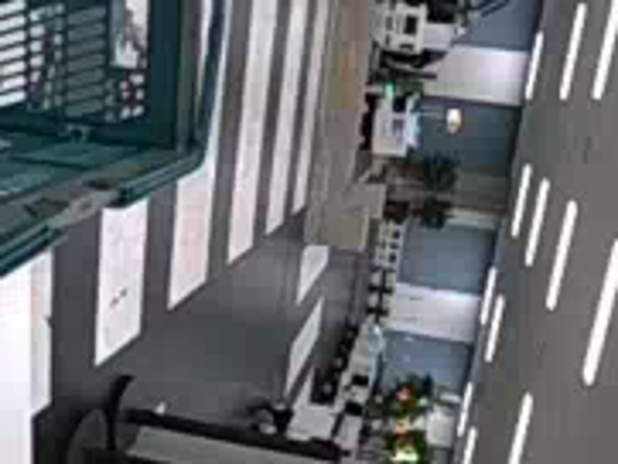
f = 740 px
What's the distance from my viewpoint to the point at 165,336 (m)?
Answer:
About 3.30 m.
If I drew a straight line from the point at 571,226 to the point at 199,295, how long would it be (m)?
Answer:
They're about 5.77 m apart.
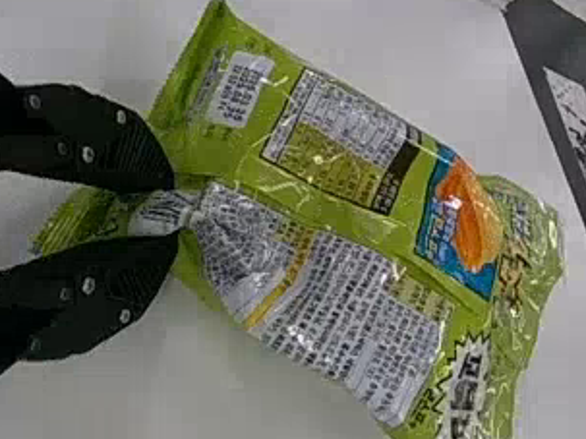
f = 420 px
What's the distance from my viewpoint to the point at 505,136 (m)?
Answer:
About 0.39 m.
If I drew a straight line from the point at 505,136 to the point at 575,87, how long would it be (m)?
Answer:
They're about 2.70 m apart.
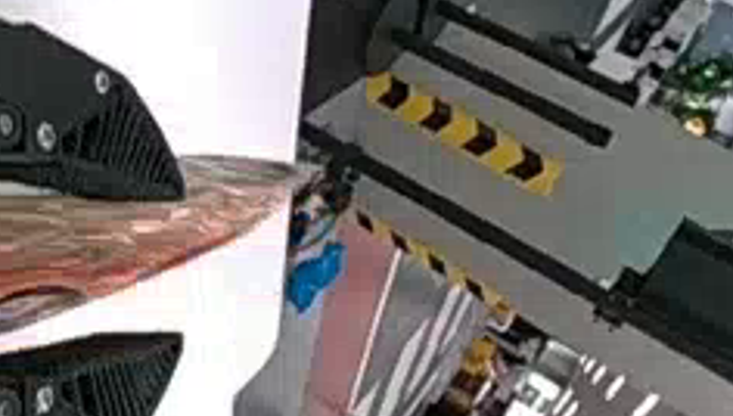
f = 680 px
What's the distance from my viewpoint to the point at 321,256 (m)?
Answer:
About 2.94 m.
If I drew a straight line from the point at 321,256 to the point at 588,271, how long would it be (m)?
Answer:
They're about 1.13 m apart.
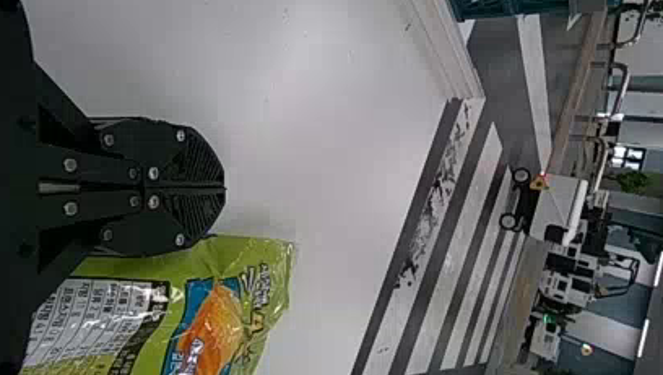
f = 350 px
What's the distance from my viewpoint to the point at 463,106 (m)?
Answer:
About 2.48 m.
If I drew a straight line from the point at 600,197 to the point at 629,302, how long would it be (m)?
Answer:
They're about 5.18 m apart.
